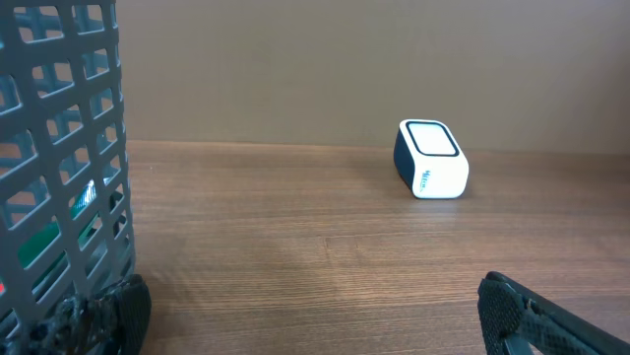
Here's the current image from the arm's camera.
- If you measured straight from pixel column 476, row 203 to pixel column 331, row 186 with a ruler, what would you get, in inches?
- I'd say 9.0 in.
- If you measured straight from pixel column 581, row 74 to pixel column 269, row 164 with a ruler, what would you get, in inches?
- I'd say 25.2 in.
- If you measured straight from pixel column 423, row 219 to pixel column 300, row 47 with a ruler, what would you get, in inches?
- I'd say 13.8 in.
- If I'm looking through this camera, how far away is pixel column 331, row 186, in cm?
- Its depth is about 50.7 cm.
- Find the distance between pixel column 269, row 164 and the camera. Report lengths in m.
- The depth is 0.560 m.
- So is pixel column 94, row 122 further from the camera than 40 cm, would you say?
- no
